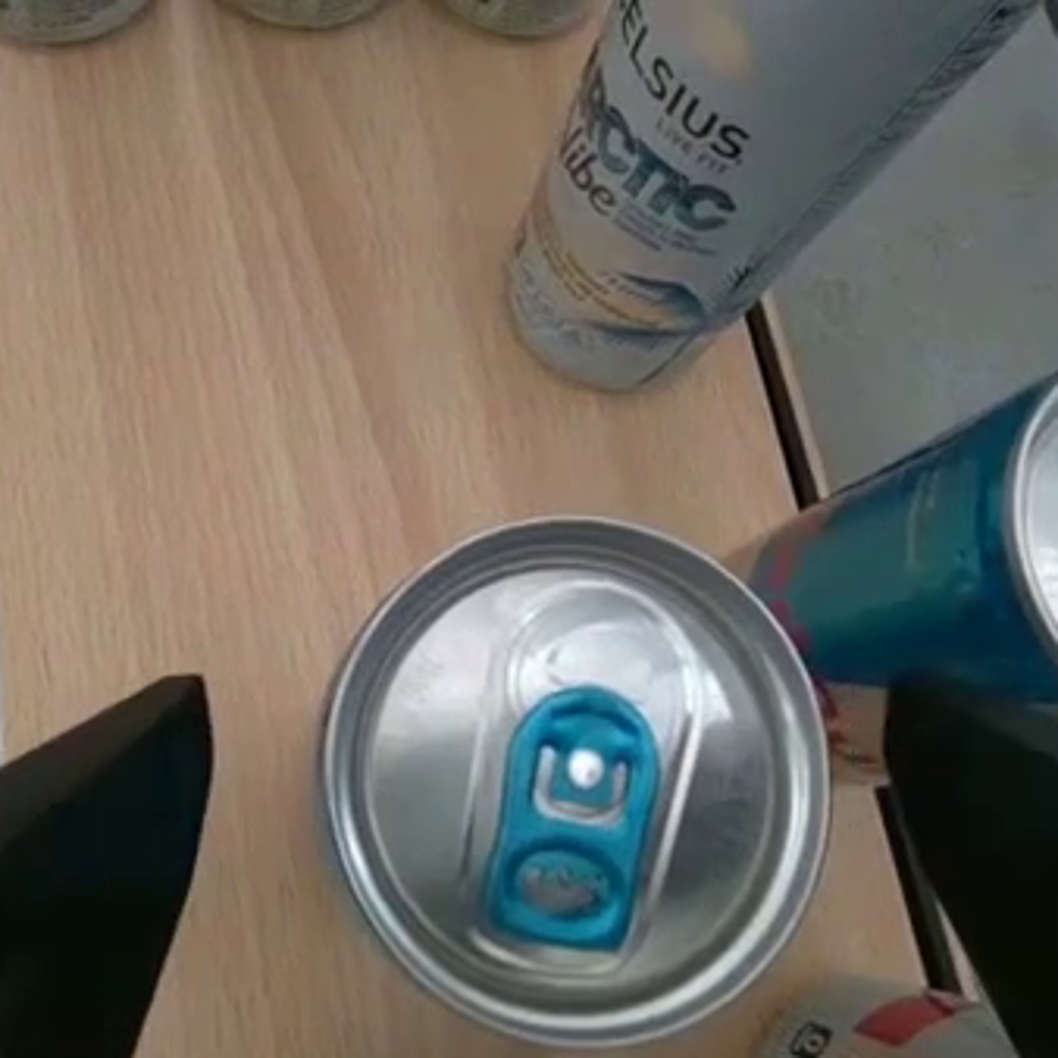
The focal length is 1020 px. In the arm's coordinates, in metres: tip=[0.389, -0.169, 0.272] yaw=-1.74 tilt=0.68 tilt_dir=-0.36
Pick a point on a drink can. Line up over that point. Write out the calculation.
Drink can: at (574, 793)
Spot straight below the gripper: (538, 735)
Gap right in the picture ≈ 0.003 m
Gap up in the picture ≈ -0.007 m
Picture right, in the arm's axes = (cos(yaw), sin(yaw)) = (cos(-1.74), sin(-1.74)) = (-0.168, -0.986)
Picture up, in the arm's axes = (-sin(yaw), cos(yaw)) = (0.986, -0.168)
Move = gap right · picture right + gap up · picture up = 0.003 · (-0.168, -0.986) + (-0.007) · (0.986, -0.168) = (-0.007, -0.002) m
Goal = tip + move = (0.389, -0.169) + (-0.007, -0.002) = (0.382, -0.171) m
Length of the move = √((-0.007)² + (-0.002)²) = 0.007 m
Already lined up (within 0.02 m)? 0.007 < 0.02, so yes
